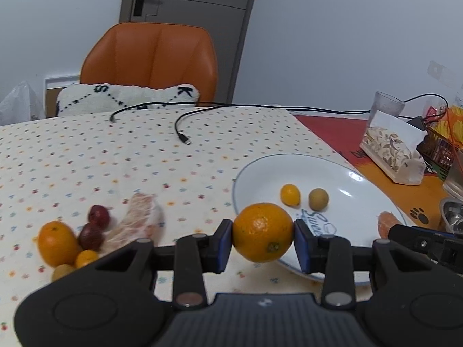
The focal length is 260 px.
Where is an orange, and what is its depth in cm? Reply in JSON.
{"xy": [262, 228], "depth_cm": 13.6}
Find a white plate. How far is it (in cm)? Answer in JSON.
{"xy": [357, 202], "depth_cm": 32.4}
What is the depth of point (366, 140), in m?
0.527
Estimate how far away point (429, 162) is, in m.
0.610
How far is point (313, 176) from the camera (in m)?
0.346
